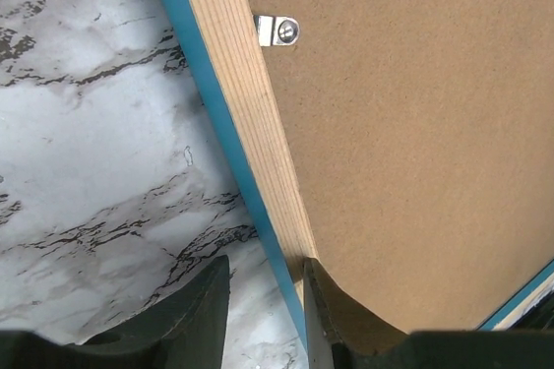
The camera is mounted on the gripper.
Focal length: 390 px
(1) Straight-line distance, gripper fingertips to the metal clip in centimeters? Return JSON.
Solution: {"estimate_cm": 8.2}
